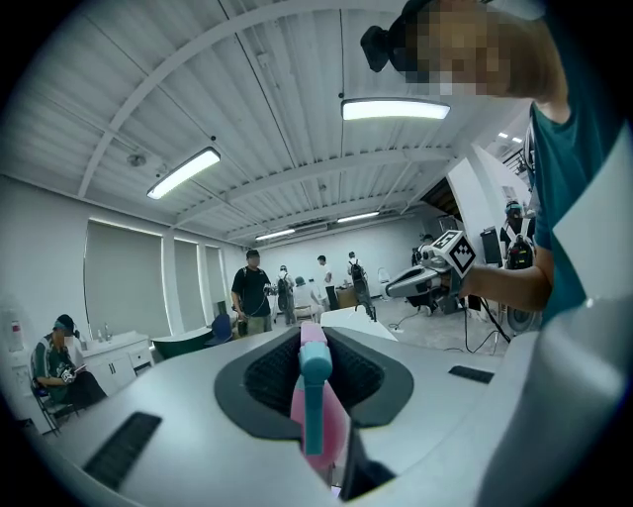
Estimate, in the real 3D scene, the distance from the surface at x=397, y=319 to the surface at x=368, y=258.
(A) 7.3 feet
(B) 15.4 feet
A
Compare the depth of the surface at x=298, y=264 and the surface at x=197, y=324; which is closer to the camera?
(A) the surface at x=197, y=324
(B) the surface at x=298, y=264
A
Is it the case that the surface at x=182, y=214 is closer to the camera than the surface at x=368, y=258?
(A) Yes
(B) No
A
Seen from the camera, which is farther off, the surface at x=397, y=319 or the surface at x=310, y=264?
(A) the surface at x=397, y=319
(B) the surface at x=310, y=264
B
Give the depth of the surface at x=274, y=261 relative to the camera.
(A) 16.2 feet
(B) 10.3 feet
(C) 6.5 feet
A
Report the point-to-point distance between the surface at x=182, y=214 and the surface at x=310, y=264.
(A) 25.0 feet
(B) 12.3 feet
B
